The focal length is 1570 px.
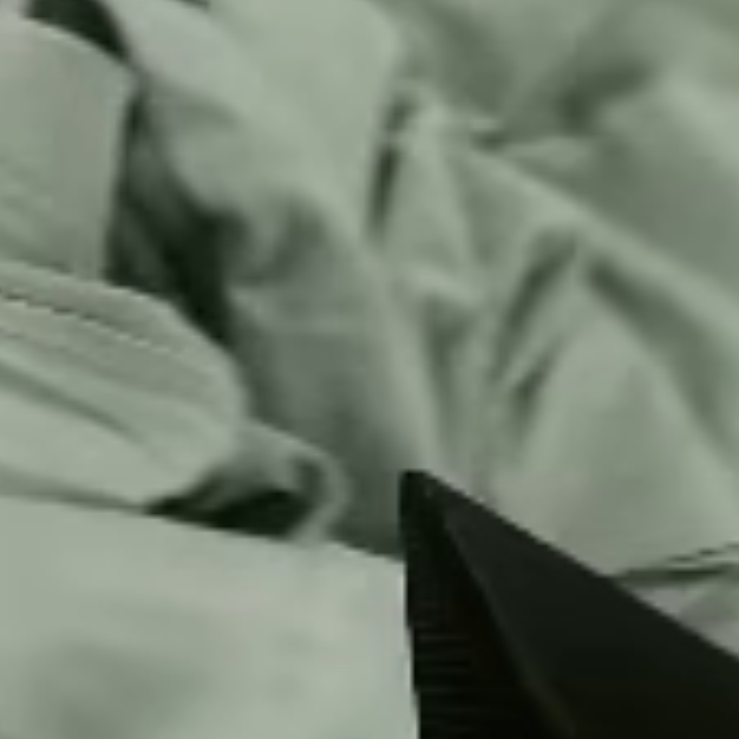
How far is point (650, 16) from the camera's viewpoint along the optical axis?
31.0 centimetres

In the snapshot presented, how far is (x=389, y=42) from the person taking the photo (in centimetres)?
27.6

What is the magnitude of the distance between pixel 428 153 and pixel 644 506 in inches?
3.21

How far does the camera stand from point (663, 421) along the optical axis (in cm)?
30.5

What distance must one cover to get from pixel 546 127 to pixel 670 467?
69mm

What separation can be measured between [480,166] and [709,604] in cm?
9.8

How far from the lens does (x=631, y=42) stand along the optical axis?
1.015 ft

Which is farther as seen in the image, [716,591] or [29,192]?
[716,591]

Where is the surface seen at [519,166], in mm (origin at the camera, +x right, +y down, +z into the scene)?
(29, -39, 303)

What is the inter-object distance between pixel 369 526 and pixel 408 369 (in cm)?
2.8

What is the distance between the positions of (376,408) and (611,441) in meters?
0.061

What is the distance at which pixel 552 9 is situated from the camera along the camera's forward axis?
30.5 centimetres

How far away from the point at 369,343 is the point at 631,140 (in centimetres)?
8.2

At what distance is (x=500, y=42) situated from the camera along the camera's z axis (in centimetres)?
30.2

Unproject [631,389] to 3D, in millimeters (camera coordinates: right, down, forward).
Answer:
(49, 4, 303)

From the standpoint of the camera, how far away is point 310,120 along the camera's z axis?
10.25 inches

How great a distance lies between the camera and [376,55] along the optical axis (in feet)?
0.897

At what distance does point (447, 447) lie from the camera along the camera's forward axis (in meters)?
0.279

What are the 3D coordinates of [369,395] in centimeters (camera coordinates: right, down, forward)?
(0.0, 0.4, 26.0)
